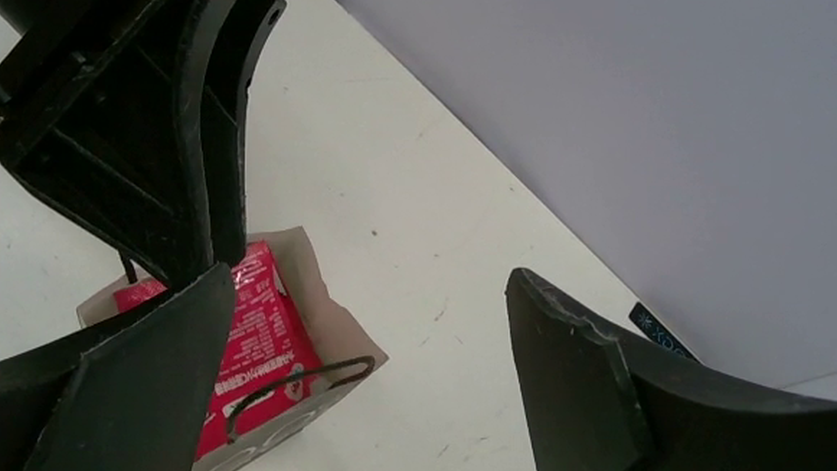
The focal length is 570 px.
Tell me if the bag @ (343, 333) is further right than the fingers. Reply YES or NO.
NO
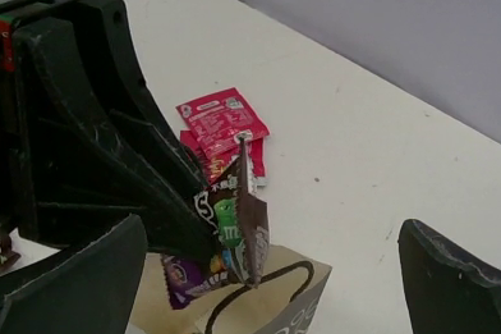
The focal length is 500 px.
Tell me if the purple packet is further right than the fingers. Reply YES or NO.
NO
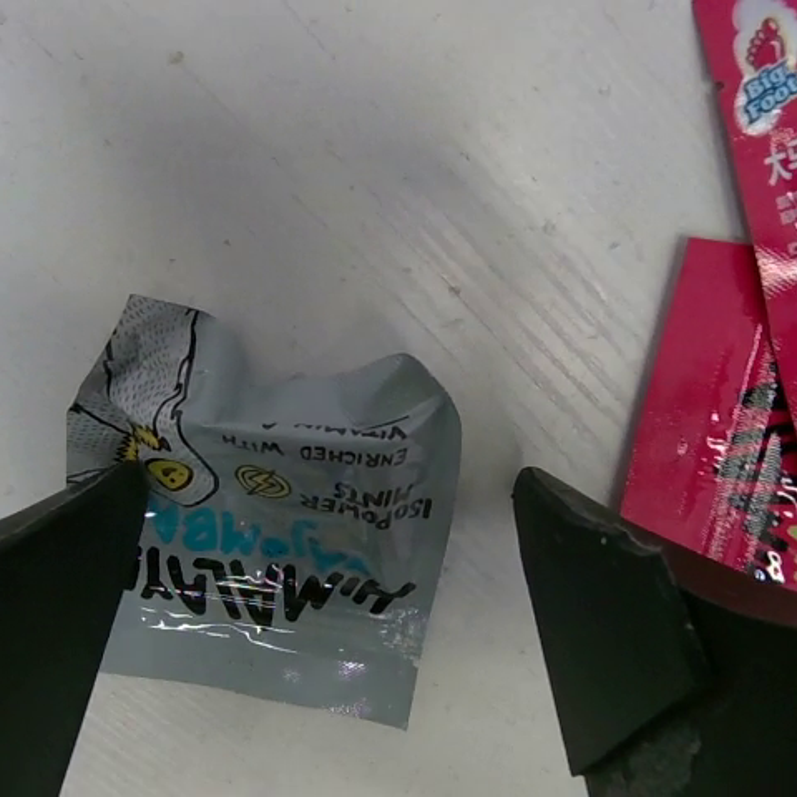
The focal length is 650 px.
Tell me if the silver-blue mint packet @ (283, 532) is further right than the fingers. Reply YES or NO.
NO
